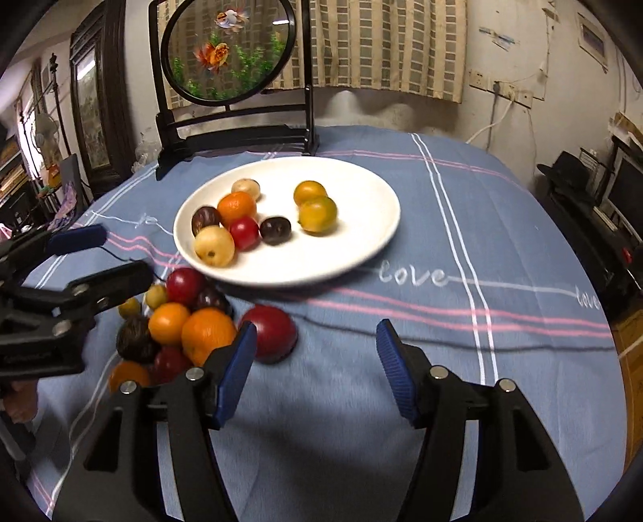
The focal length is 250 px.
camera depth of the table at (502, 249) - 22.5 centimeters
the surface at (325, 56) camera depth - 71.9 centimeters
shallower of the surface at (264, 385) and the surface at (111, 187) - The surface at (264, 385)
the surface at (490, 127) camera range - 76.2 centimeters
